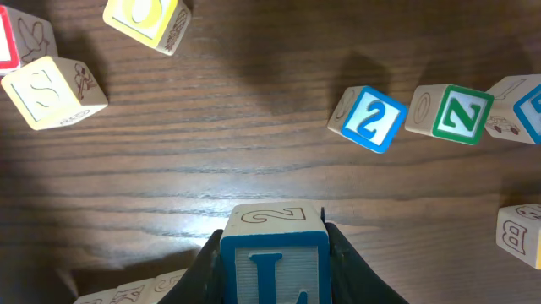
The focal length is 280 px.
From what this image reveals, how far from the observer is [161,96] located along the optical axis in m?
0.174

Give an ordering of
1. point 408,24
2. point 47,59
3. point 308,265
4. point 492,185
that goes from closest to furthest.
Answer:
1. point 308,265
2. point 47,59
3. point 408,24
4. point 492,185

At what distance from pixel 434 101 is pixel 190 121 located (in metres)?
0.148

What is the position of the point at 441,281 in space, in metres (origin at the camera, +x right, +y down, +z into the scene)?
(0.134, 0.101, 0.209)

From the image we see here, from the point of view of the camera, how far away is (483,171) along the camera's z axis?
0.634 feet

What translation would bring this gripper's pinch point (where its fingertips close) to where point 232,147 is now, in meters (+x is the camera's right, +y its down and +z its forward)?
(-0.024, -0.037, 0.088)

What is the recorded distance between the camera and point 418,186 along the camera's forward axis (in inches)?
7.61

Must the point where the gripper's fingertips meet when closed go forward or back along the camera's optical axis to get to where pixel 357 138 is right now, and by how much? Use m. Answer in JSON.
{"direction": "forward", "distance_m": 0.058}

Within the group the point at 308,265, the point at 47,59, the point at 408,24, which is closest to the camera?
the point at 308,265

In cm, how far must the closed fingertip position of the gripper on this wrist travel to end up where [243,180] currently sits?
9.5

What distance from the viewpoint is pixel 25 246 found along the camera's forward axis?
0.624ft

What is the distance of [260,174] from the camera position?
18.7 cm

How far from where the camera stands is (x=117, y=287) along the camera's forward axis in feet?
0.651

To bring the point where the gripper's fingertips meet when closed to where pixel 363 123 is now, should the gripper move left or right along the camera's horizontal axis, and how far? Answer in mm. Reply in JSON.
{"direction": "right", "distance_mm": 53}

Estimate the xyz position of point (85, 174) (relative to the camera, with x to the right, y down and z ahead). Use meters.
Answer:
(-0.122, 0.016, 0.182)

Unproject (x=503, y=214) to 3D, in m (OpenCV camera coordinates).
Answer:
(0.169, 0.046, 0.195)

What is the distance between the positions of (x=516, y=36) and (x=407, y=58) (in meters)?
0.072

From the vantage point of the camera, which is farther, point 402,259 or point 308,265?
point 402,259

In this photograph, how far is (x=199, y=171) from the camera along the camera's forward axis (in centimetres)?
18.5

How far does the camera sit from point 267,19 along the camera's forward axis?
16.9 cm

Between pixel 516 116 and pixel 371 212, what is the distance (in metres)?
0.101

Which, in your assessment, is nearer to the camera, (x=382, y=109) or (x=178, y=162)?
(x=382, y=109)

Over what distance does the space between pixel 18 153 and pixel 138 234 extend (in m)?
0.093

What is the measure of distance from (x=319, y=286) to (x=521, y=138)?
0.554 ft

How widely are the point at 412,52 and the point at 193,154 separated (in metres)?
0.157

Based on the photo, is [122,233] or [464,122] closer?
[464,122]

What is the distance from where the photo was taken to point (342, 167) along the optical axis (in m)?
0.188
